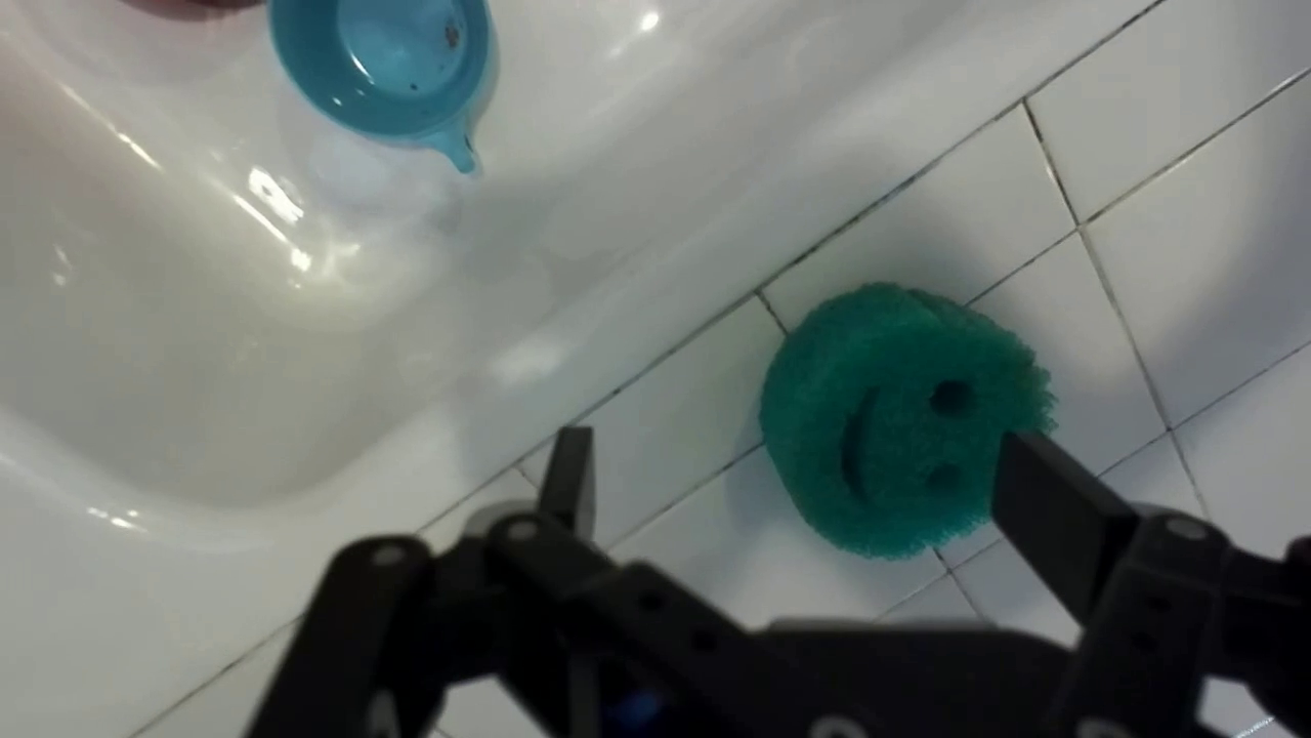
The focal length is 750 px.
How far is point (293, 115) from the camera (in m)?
0.405
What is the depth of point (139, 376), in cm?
33.2
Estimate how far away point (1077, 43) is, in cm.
25.5
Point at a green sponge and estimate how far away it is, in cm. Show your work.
Location: (904, 424)
Opposite edges: (815, 530), (971, 309)
Size in the image = √((971 - 815)² + (530 - 309)²) = 271 px
Actual size ≈ 9.3 cm
Distance from the camera = focal length · actual size / size in the image = 750 · 9.3 / 271 = 25.7 cm
